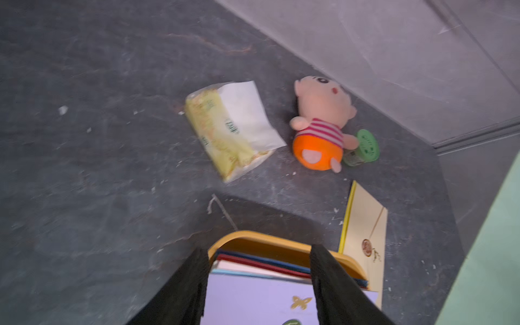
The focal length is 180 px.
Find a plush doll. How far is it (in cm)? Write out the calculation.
Position in the image: (325, 109)
Opposite edges: (320, 170), (330, 80)
Apparent size = √((330 - 320)² + (170 - 80)²) = 91 px
Actual size ≈ 15.4 cm
Depth = focal length × actual size / apparent size = 180 × 15.4 / 91 = 30.5 cm
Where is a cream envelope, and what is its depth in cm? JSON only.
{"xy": [363, 234], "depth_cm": 37.1}
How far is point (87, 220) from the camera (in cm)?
19.6
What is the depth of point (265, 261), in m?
0.19
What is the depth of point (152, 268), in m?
0.21
